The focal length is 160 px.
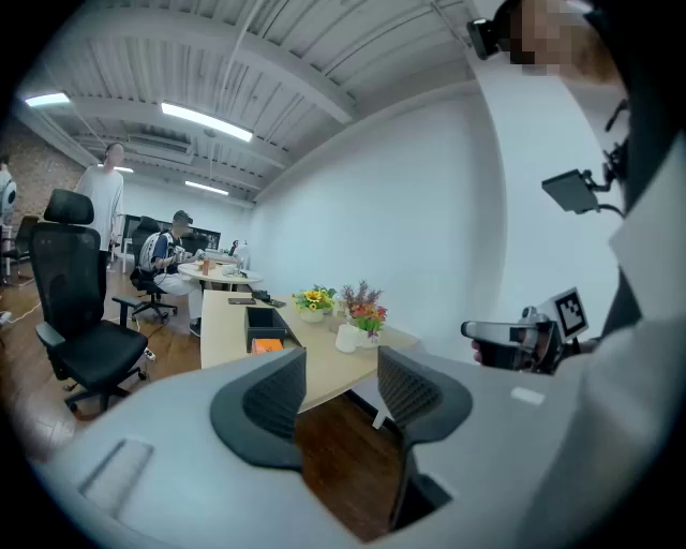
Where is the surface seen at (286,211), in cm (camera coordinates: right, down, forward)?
(-96.1, -104.4, 261.5)

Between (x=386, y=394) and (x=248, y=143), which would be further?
(x=248, y=143)

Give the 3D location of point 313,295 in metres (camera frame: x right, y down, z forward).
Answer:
(-0.160, 0.128, 0.878)

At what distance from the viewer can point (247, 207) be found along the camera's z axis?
15.065ft

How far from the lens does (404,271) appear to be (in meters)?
1.059

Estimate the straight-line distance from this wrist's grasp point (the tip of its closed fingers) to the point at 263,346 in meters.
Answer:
0.419

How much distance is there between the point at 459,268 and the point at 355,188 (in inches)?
47.19

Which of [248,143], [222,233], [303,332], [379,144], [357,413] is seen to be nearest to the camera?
[303,332]

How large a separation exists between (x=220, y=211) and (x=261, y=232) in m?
2.164

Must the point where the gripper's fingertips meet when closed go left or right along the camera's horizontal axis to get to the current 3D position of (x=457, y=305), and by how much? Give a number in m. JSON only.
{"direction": "right", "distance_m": 0.632}

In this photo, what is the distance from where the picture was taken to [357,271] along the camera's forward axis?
4.513 feet

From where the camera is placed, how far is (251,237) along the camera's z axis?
419.4 cm

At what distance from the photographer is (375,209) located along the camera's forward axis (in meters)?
1.294

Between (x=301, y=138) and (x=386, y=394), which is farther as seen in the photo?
(x=301, y=138)

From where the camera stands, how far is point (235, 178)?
3.414 meters

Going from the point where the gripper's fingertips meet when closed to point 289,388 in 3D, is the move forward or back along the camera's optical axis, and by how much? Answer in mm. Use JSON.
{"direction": "back", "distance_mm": 35}

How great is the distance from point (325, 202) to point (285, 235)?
101.1cm

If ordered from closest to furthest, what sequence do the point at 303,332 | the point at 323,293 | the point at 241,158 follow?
the point at 303,332
the point at 323,293
the point at 241,158

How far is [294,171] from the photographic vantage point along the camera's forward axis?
2.699m

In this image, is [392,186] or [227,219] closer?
[392,186]

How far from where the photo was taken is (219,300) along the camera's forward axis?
809 mm

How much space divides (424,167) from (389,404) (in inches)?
53.95

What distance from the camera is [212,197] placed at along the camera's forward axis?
153.81 inches

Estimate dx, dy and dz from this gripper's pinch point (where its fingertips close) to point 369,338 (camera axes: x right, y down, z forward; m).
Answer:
(0.109, 0.237, 0.567)

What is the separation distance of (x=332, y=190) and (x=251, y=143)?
1972 millimetres

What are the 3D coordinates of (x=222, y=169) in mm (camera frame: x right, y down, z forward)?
(-3015, -2575, 3114)

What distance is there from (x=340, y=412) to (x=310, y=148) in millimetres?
3597
